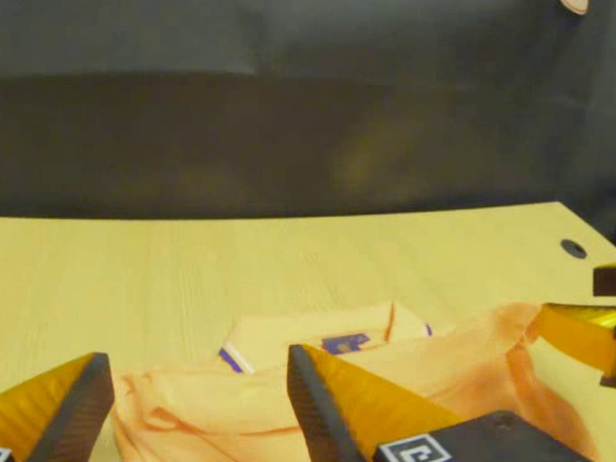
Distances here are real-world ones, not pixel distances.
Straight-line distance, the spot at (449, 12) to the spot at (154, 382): 52.9 centimetres.
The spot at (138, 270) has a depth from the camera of 36.2 centimetres.
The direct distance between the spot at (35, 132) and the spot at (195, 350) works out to 31.2 centimetres.
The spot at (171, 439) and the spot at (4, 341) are 17.0 centimetres apart.
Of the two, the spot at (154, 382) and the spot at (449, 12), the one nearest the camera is the spot at (154, 382).
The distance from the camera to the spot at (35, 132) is 33.9 centimetres.
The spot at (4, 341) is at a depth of 24.6 centimetres.
